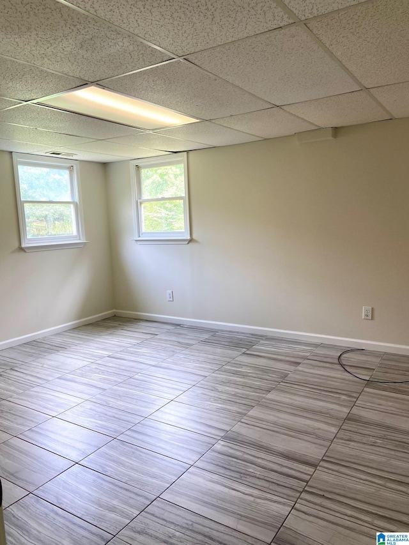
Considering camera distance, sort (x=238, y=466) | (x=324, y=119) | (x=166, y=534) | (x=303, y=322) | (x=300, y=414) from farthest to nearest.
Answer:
(x=303, y=322)
(x=324, y=119)
(x=300, y=414)
(x=238, y=466)
(x=166, y=534)

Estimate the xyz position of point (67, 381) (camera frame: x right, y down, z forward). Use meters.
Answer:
(-1.24, 0.99, 3.62)

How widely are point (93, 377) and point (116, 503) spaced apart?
177 centimetres

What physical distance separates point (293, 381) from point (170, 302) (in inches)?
94.0

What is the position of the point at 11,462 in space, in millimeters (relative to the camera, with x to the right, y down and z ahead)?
(-1167, 1150, 2424)

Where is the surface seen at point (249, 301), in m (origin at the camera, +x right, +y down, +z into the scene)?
(0.53, 0.35, 4.75)

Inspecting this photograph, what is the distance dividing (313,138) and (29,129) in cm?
267

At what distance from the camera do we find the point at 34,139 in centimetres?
384

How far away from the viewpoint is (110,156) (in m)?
5.09

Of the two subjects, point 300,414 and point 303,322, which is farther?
point 303,322

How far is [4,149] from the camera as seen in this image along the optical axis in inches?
171

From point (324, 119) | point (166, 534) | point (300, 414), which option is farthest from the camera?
point (324, 119)

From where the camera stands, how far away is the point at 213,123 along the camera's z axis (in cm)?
344

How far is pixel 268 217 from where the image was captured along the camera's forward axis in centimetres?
449

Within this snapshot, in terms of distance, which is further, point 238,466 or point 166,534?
point 238,466

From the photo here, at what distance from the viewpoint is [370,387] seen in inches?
127

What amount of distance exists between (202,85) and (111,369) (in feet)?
8.76

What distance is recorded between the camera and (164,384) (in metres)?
3.46

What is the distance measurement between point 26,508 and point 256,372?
2.15m

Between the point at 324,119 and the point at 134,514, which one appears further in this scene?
the point at 324,119

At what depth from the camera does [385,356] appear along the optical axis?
12.6 ft

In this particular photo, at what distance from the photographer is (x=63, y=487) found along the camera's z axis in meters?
2.18

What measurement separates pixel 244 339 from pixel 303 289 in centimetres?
88
